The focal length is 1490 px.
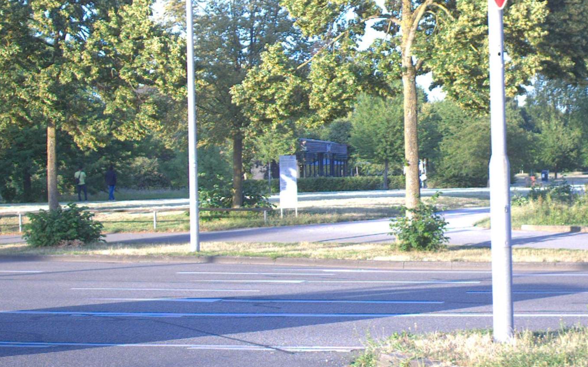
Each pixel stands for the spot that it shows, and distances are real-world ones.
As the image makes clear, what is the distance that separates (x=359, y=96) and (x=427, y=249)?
11.7ft

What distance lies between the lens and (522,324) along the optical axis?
15.9 m

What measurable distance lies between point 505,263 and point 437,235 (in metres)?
2.99

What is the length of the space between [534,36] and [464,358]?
18297 millimetres

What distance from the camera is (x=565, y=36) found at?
30.5 meters

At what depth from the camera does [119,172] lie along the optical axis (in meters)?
71.9

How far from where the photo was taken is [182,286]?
75.8 ft

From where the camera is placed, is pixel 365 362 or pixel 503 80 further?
pixel 503 80

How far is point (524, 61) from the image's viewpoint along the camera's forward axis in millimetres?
28575

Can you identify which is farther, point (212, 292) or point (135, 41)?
point (135, 41)

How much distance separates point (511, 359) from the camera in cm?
1044

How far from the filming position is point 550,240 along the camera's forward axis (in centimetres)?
3370

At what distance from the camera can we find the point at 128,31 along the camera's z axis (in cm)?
3515

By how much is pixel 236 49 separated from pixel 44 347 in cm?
2931

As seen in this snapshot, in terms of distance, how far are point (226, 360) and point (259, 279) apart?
12.6m

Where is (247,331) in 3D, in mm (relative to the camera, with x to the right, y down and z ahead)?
(-489, 1540, 15634)

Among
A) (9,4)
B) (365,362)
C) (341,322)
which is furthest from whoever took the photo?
(9,4)

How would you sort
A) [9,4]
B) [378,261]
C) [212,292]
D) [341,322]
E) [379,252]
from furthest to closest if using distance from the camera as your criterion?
[9,4], [379,252], [378,261], [212,292], [341,322]

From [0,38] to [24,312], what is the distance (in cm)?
1702

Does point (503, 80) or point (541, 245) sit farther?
point (541, 245)

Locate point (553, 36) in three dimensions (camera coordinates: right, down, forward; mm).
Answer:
(4980, -2802, 28497)

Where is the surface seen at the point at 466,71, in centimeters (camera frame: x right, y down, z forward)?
(333, -216, 2870)

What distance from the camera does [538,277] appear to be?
24754 millimetres
